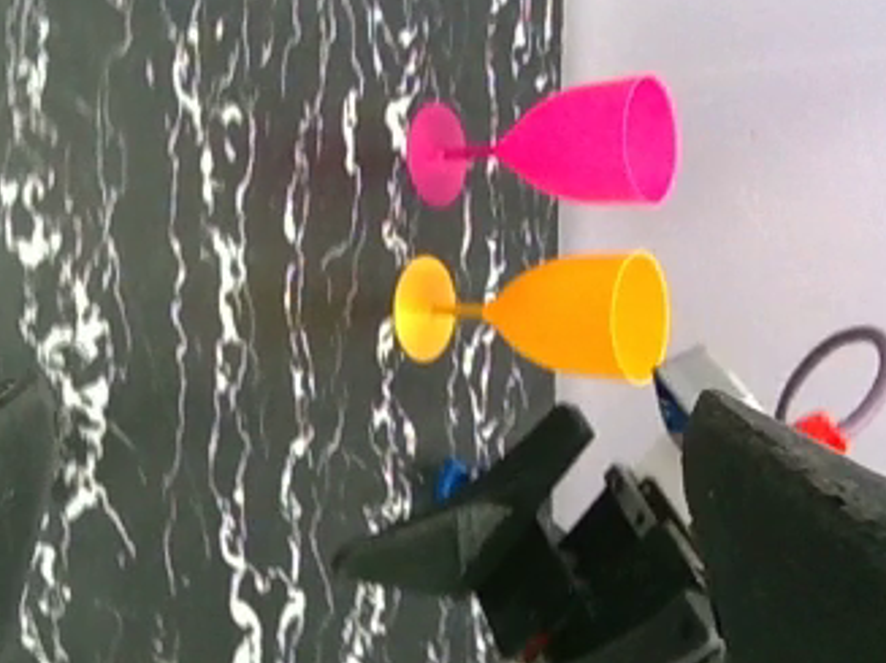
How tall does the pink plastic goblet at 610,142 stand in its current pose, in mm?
162
